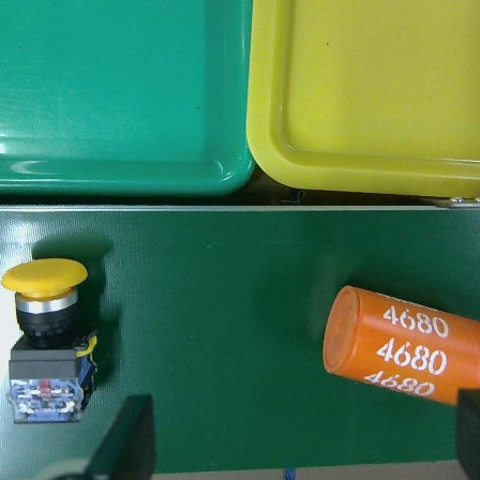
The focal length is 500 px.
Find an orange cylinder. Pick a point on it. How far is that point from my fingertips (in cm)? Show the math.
Where the fingertips would meet: at (301, 402), depth ≈ 16.0 cm
Orange cylinder: at (392, 343), depth ≈ 24.0 cm
Forward = object depth - fingertip depth = 24.0 - 16.0 = 8.0 cm
Right of the fingertips ≈ 5.0 cm
Down from the fingertips ≈ 0.0 cm
Straight-line distance = √(forward² + right² + down²) = √(8.0² + 5.0² + 0.0²) = 9.4 cm
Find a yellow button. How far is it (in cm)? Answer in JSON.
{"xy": [40, 279], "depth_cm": 23.9}
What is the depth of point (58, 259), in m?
0.26
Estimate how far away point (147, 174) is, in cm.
31.0
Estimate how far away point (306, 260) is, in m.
0.27
